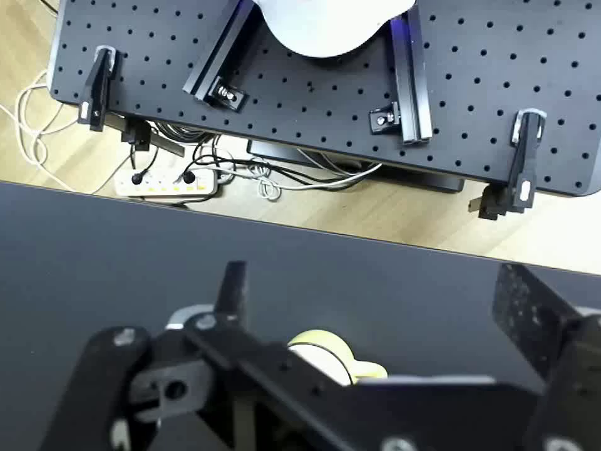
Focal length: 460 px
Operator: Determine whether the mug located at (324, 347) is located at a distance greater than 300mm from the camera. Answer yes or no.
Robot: Yes
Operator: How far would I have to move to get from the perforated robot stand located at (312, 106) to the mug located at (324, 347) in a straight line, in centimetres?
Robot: 28cm
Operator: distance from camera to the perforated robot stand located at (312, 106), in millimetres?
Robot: 547mm
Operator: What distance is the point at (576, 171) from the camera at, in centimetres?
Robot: 49cm
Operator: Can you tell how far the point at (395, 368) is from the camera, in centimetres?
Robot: 53cm
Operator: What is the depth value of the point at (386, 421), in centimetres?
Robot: 7cm
